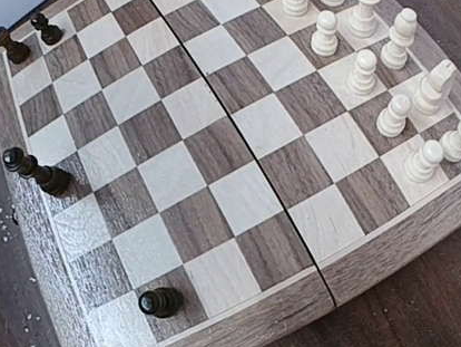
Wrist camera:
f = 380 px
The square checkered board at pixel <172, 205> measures 11.8 cm across.
